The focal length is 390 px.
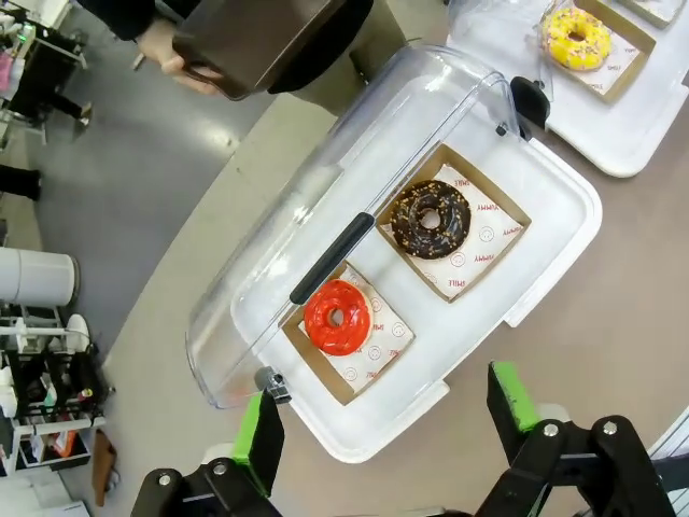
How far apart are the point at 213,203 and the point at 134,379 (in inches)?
44.96

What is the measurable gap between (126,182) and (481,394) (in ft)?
7.993

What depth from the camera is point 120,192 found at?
7.262ft

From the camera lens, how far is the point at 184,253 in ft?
6.096

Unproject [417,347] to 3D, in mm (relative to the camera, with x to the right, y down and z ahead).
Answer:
(89, 100, 456)

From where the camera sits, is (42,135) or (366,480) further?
(42,135)

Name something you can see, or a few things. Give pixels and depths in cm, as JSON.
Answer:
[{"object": "chocolate donut", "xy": [430, 219], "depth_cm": 44.4}, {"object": "red donut", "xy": [337, 318], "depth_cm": 49.1}]

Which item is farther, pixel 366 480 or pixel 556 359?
pixel 366 480

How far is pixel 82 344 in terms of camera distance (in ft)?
7.315

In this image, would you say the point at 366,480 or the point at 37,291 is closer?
the point at 366,480

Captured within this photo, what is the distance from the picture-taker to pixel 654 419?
329mm

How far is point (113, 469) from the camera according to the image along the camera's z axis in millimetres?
2057

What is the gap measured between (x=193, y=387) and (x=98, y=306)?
1059mm

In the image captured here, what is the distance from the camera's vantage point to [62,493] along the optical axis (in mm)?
2229

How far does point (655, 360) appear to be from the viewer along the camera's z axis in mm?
339

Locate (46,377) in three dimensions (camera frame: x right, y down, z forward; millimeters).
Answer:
(-1810, 692, 1825)

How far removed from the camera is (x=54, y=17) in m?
2.655

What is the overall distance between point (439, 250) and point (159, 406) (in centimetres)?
196.1
